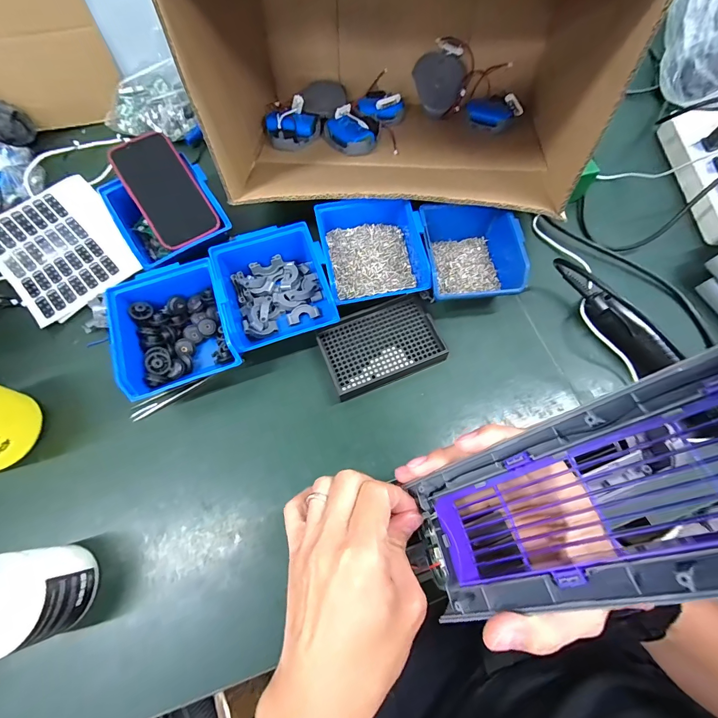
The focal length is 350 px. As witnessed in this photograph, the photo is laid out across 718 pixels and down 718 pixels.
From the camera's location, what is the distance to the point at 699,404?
0.496ft

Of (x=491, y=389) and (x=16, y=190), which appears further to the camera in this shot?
(x=16, y=190)

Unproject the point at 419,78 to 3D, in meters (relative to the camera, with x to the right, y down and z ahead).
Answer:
(0.092, -0.424, 0.538)

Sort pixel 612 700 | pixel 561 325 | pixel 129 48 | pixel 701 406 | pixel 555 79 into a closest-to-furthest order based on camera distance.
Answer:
1. pixel 701 406
2. pixel 612 700
3. pixel 561 325
4. pixel 555 79
5. pixel 129 48

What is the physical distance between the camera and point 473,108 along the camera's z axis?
54.3 cm

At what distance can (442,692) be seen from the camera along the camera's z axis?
1.229ft

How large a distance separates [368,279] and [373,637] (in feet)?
1.184

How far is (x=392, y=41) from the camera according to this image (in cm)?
52.6

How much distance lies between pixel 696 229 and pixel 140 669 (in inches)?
33.34

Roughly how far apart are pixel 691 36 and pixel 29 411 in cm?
107.1

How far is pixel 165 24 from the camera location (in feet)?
0.999

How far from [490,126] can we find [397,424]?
1.561 ft

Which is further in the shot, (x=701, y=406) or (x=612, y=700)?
(x=612, y=700)

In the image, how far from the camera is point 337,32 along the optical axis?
0.526 metres

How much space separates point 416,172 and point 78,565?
0.585 metres

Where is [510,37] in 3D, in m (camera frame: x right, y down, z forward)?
(0.211, -0.446, 0.490)

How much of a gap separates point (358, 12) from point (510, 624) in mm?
711

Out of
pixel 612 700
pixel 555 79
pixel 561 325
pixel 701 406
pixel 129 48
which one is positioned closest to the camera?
pixel 701 406

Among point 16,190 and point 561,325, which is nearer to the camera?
point 561,325

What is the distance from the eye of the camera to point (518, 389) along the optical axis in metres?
0.400

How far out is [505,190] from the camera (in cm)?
46.9

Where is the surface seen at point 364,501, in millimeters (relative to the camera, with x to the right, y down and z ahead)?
(4, 91, 222)

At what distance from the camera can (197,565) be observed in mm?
343
